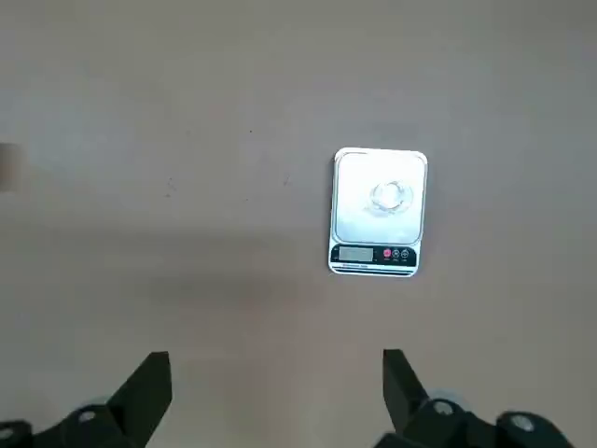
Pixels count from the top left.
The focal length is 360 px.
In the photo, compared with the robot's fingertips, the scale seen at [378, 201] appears higher.
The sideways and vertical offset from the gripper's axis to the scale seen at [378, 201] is 130 millimetres right and 45 millimetres up.
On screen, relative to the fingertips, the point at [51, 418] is lower.
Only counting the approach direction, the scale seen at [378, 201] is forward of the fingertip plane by 422 millimetres.
